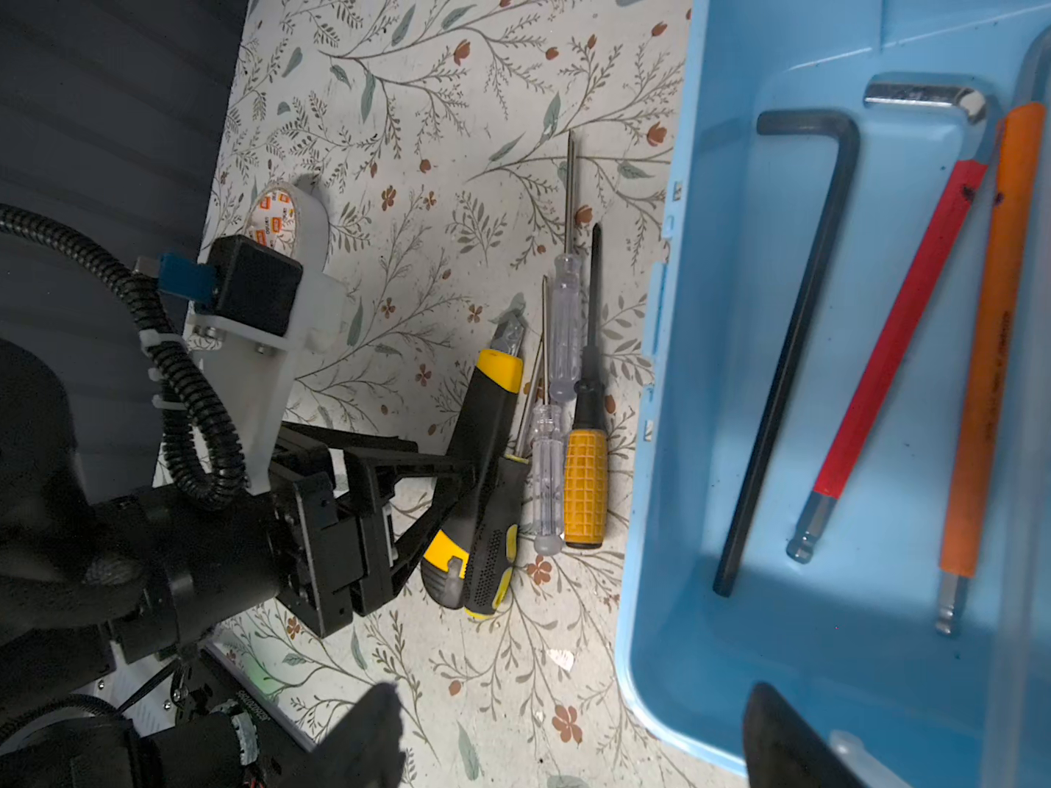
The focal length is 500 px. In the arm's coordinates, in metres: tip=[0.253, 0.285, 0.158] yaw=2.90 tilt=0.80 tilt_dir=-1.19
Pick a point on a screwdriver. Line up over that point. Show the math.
Screwdriver: pixel (585, 470)
Going straight down, the gripper lands at: (735, 599)
Offset right in the picture ≈ -0.065 m
Offset up in the picture ≈ 0.055 m
Picture right, in the arm's axes = (cos(yaw), sin(yaw)) = (cos(2.90), sin(2.90)) = (-0.971, 0.239)
Picture up, in the arm's axes = (-sin(yaw), cos(yaw)) = (-0.239, -0.971)
Move = offset right × picture right + offset up × picture up = -0.065 × (-0.971, 0.239) + 0.055 × (-0.239, -0.971) = (0.050, -0.069) m
Goal = tip + move = (0.253, 0.285) + (0.050, -0.069) = (0.303, 0.216) m
Distance to move = √(0.050² + (-0.069)²) = 0.085 m
Already lined up (within 0.02 m)? 0.085 ≥ 0.02, so no
